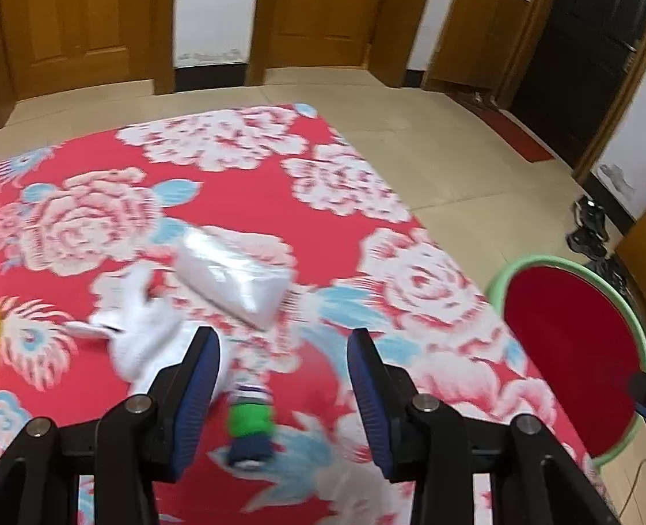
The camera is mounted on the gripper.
Q: Estimate the distance from the camera to the point at <524, 15>.
A. 1.74 m
B. 13.39 m
C. 6.78 m
D. 3.43 m
A: A
Q: Estimate the distance from the camera to the point at <284, 101>.
A. 0.54 m
B. 1.08 m
C. 1.53 m
D. 0.76 m
A: C
Q: Estimate the distance from the camera to the point at <391, 27>.
A. 1.76 m
B. 3.49 m
C. 0.45 m
D. 0.89 m
A: A
